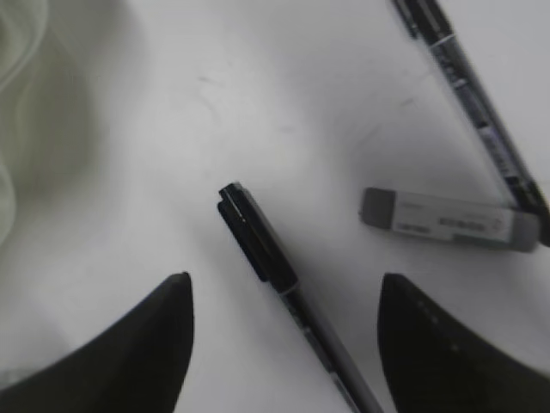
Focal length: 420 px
What does the eraser measure across in mm? No need to be exact. Tell me briefly.
That'd be about 16 mm.
If I'm looking through this camera, how far away is the eraser in mm? No need to be exact. Tell me briefly.
That's 163 mm.
Could you work out the distance between the black pen at pixel (247, 223) and the eraser at pixel (401, 212) in mm? No need to be exact. Tell me briefly.
Close to 61 mm.
